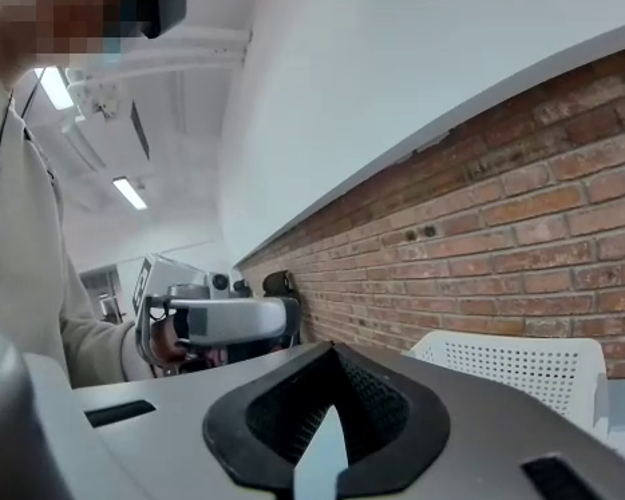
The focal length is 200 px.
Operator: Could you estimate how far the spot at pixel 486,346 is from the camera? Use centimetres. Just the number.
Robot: 30.4
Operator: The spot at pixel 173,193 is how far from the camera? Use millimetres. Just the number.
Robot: 3543
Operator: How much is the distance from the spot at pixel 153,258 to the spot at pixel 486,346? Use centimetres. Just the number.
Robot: 55.4
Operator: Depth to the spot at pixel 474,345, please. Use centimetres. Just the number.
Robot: 32.8
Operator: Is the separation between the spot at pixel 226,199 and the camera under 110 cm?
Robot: no
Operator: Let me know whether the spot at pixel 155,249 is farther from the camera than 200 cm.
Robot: yes
